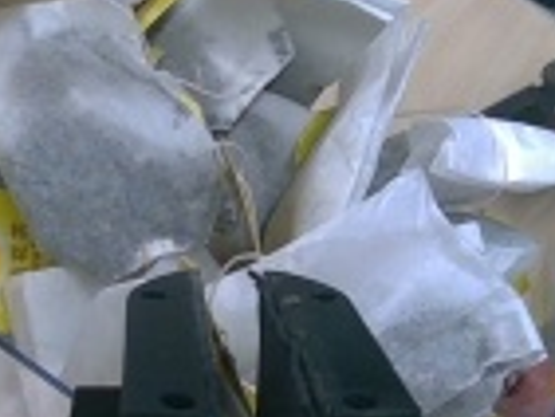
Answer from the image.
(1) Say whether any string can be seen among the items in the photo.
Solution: Yes, thin string can be seen in the middle of the pile.
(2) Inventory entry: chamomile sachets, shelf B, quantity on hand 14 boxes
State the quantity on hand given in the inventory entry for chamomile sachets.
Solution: The entry gives 14 boxes on hand.
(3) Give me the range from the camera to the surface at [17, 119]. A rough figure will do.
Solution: 0.15 m.
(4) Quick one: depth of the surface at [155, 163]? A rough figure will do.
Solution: 0.16 m.
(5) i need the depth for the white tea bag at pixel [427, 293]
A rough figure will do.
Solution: 0.14 m.
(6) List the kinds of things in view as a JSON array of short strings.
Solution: ["tea bags", "strings", "yellow paper tags", "black gripper fingers", "light brown surface"]
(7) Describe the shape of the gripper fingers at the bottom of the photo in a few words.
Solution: Flat and blocky, with angled tops
